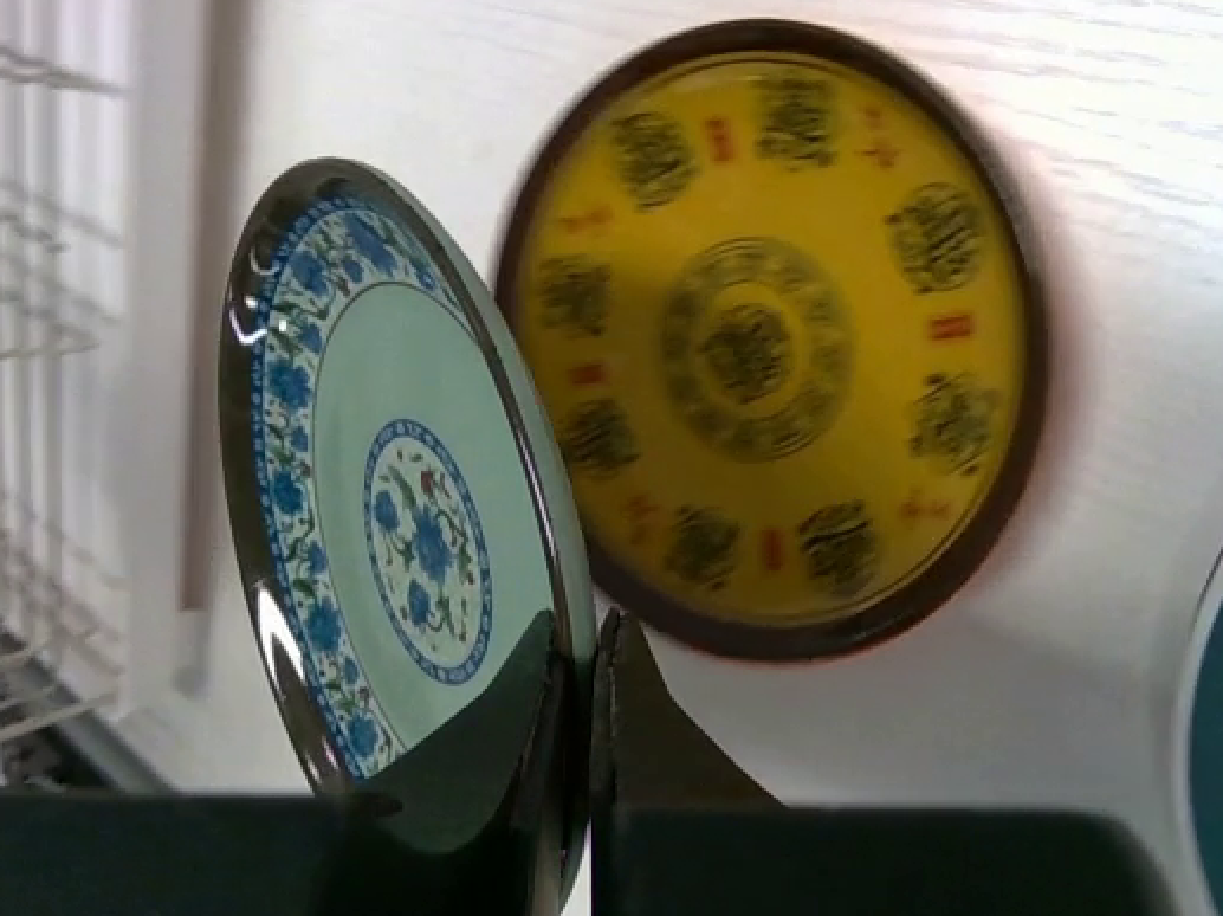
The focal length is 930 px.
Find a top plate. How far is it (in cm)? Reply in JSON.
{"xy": [767, 292], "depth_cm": 22.4}
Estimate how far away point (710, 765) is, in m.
0.09
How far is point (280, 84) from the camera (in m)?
0.32
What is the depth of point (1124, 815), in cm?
21.2
